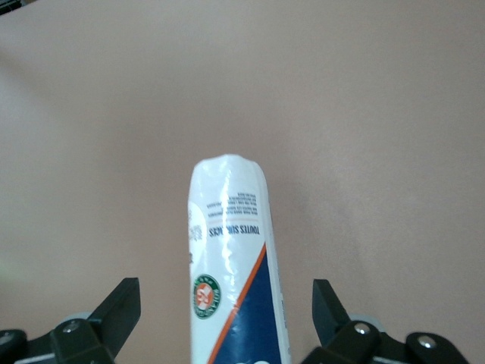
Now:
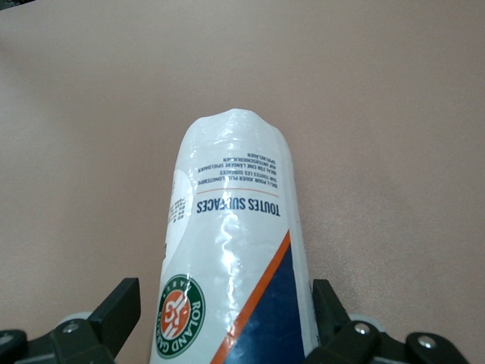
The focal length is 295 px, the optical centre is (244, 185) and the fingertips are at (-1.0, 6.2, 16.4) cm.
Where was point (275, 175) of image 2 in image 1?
[256, 205]
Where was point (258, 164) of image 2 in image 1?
[245, 200]
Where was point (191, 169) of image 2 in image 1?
[202, 204]
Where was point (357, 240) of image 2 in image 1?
[311, 233]
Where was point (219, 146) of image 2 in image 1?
[219, 188]
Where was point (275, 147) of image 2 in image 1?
[255, 183]
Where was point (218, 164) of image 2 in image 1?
[219, 202]
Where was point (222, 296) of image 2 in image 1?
[229, 286]
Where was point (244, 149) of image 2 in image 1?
[235, 189]
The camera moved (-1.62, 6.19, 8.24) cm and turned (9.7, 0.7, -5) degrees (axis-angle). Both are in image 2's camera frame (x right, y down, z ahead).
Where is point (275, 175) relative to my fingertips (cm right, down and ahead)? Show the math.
Match in image 1: (256, 205)
Lens distortion: small
With the camera's turn undone = (256, 205) rotated by (-9.7, -0.7, 5) degrees = (249, 257)
Parallax in y = 257 - 175 = 82 px
Pixels from centre = 257 - 185 = 72 px
Depth = (focal length * move down - pixels from centre * move ahead) / parallax = (295 * 6.19 - 72 * 8.24) / 82 = (1826.05 - 593.28) / 82 = 1232.77 / 82 = 15.0 cm
Right of the camera = (x - centre x) * depth / focal length = (275 - 244) * 15.0 / 295 = 1.6 cm
Down from the camera = (y - centre y) * depth / focal length = (175 - 185) * 15.0 / 295 = -0.5 cm
From the fingertips = (right, down, depth) - fingertips = (1.6, -0.5, 15.0) - (-1.0, 6.2, 16.4) = (2.6, -6.7, -1.4) cm
Would the fingertips close on that exact spot? no
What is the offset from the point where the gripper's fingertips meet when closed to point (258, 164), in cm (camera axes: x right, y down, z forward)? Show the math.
Match in image 1: (245, 200)
Lens distortion: small
With the camera's turn undone = (245, 200) rotated by (-9.7, -0.7, 5) degrees = (238, 251)
Parallax in y = 251 - 164 = 87 px
Pixels from centre = 251 - 185 = 66 px
Depth = (focal length * move down - pixels from centre * move ahead) / parallax = (295 * 6.19 - 66 * 8.24) / 87 = (1826.05 - 543.84) / 87 = 1282.21 / 87 = 14.7 cm
Right of the camera = (x - centre x) * depth / focal length = (258 - 244) * 14.7 / 295 = 0.7 cm
Down from the camera = (y - centre y) * depth / focal length = (164 - 185) * 14.7 / 295 = -1.0 cm
From the fingertips = (right, down, depth) - fingertips = (0.7, -1.0, 14.7) - (-1.0, 6.2, 16.4) = (1.7, -7.2, -1.7) cm
Would the fingertips close on that exact spot? no
